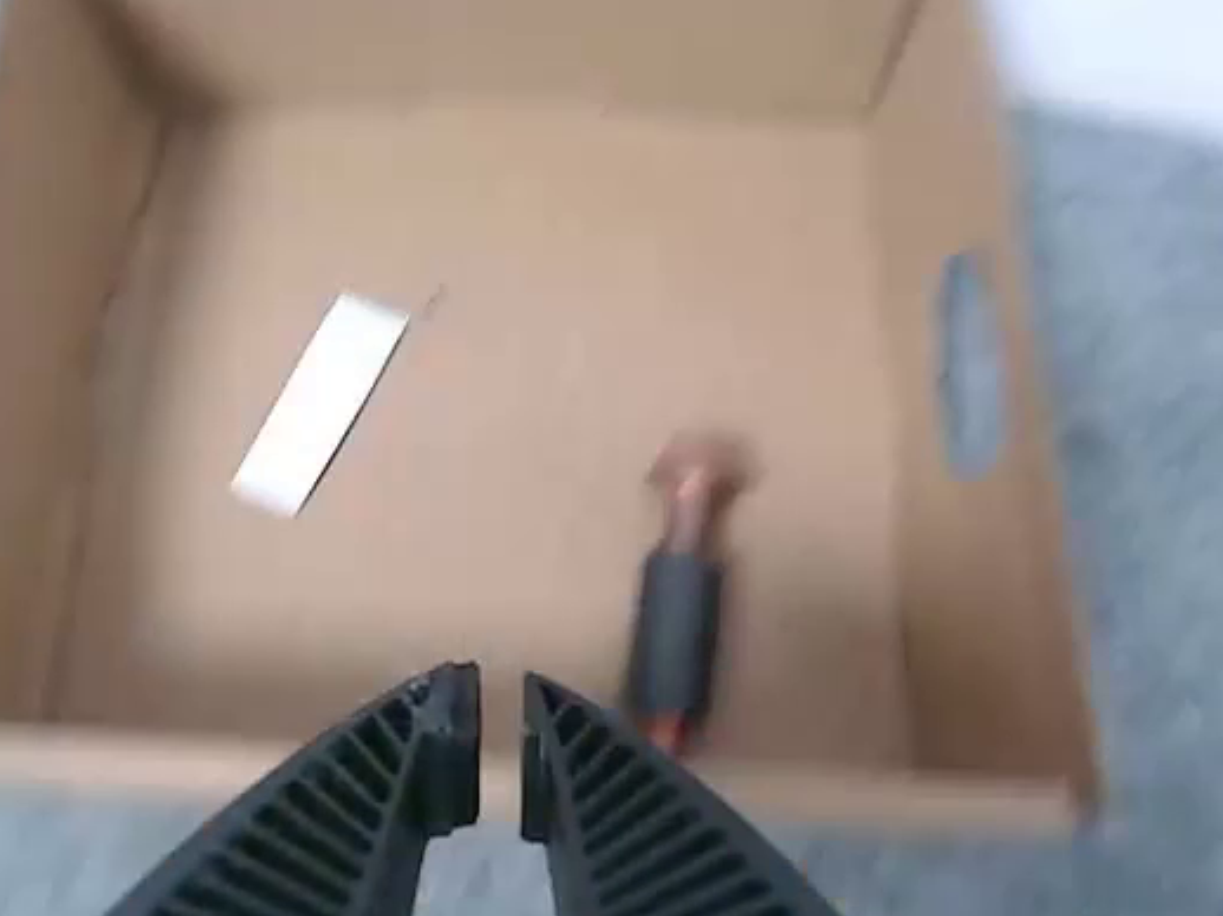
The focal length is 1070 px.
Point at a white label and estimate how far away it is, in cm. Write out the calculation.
Position in the image: (324, 404)
Edges: (260, 507), (377, 302)
Apparent size = √((377 − 260)² + (507 − 302)²) = 236 px
Real size ≈ 5.5 cm
Depth = focal length × real size / apparent size = 1070 × 5.5 / 236 = 24.9 cm
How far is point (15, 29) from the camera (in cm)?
20.8
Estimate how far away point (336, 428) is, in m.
0.242
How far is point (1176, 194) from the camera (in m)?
0.263
